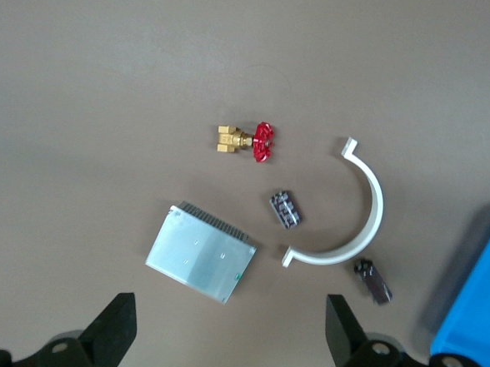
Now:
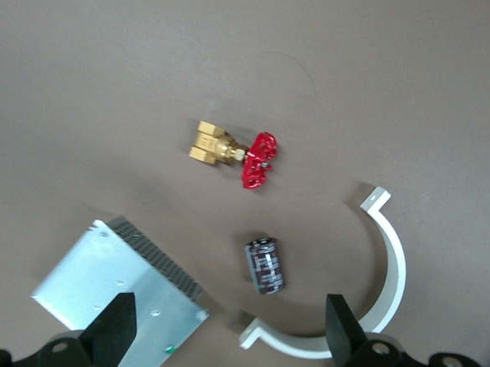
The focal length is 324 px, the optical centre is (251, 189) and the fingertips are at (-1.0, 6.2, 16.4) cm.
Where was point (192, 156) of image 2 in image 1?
[218, 150]
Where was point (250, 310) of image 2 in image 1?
[283, 242]
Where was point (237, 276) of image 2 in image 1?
[269, 222]
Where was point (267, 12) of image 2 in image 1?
[244, 38]
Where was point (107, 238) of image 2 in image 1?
[180, 216]
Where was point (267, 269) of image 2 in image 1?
[286, 211]
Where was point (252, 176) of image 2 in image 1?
[260, 154]
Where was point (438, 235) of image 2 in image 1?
[401, 160]
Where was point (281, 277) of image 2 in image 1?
[297, 214]
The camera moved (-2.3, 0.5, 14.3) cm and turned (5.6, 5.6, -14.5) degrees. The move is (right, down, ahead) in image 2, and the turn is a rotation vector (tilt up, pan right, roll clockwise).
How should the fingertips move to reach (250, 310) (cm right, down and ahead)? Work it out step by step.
In image 1: (283, 242)
Lens distortion: small
With the camera's turn undone = (283, 242) rotated by (-5.6, -5.6, 14.5) degrees = (233, 277)
Parallax in y = 277 - 310 = -33 px
Pixels from centre = 277 - 189 = 88 px
Depth = (focal length * move down - pixels from centre * move ahead) / parallax = (324 * 0.5 - 88 * 14.3) / (-33) = (162 - 1258.4) / (-33) = -1096.4 / (-33) = 33.2 cm
Right of the camera = (x - centre x) * depth / focal length = (250 - 251) * 33.2 / 324 = -0.1 cm
Down from the camera = (y - centre y) * depth / focal length = (310 - 189) * 33.2 / 324 = 12.4 cm
Offset = (right, down, depth) - fingertips = (-0.1, 12.4, 33.2) - (-1.0, 6.2, 16.4) = (0.9, 6.2, 16.8) cm
Would closing now pinch that exact spot? no
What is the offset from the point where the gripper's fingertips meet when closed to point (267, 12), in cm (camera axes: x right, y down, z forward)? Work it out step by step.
In image 1: (244, 38)
Lens distortion: small
With the camera's turn undone = (244, 38) rotated by (-5.6, -5.6, 14.5) degrees = (246, 74)
Parallax in y = 74 - 12 = 62 px
Pixels from centre = 74 - 189 = -115 px
Depth = (focal length * move down - pixels from centre * move ahead) / parallax = (324 * 0.5 - (-115) * 14.3) / 62 = (162 - (-1644.5)) / 62 = 1806.5 / 62 = 29.1 cm
Right of the camera ≈ 1.5 cm
Down from the camera ≈ -16.2 cm
Offset = (right, down, depth) - fingertips = (1.5, -16.2, 29.1) - (-1.0, 6.2, 16.4) = (2.5, -22.4, 12.7) cm
Would closing now pinch that exact spot? no
